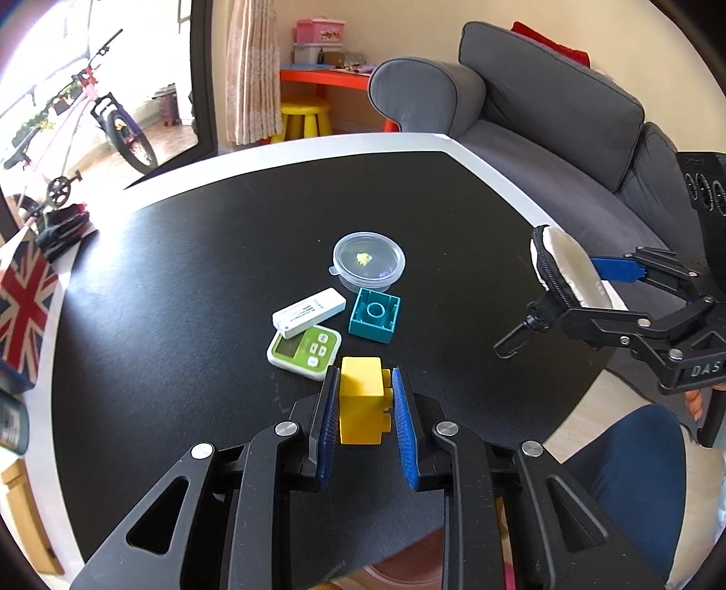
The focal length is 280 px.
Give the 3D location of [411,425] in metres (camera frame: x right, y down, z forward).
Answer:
(0.014, 0.036, 0.080)

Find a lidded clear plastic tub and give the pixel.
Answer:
(368, 261)

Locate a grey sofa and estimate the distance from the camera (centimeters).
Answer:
(566, 136), 68.4 centimeters

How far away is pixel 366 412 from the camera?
11.3cm

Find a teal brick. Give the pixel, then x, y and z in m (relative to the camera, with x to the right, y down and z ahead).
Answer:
(375, 314), at (0.006, 0.005, 0.209)

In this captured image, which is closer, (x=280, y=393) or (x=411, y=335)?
(x=280, y=393)

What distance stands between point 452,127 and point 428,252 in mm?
460

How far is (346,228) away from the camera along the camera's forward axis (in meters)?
0.28

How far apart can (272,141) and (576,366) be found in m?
1.48

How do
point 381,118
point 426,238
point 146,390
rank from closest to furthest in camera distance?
point 146,390 → point 426,238 → point 381,118

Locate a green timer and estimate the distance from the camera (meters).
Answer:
[304,352], 0.192 meters

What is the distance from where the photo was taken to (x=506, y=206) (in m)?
0.37

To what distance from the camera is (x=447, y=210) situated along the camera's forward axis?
1.088ft

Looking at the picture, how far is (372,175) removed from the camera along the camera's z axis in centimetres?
35.7

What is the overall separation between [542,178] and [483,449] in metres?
0.70

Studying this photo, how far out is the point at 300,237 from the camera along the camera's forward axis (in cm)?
26.8

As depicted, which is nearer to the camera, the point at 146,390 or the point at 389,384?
the point at 389,384

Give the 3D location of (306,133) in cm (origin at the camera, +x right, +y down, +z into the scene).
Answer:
(-28.8, -83.3, 112.2)

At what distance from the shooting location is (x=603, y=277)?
0.15 meters

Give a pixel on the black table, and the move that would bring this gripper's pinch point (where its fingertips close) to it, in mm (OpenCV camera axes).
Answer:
[182,272], offset (-177, -69, 94)

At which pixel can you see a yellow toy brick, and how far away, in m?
[361,400], 0.110 m

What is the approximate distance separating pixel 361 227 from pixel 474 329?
15.6 centimetres

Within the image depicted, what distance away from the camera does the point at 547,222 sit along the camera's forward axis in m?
0.38
